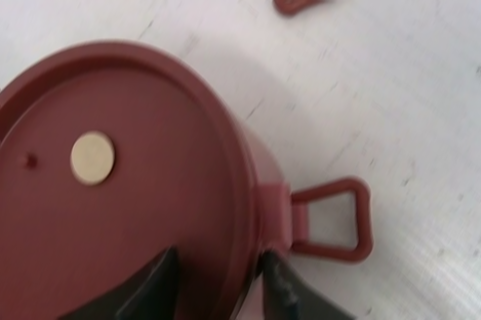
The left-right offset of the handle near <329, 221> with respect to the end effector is 5.1 cm to the right.
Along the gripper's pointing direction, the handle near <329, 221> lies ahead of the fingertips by 4.1 cm.
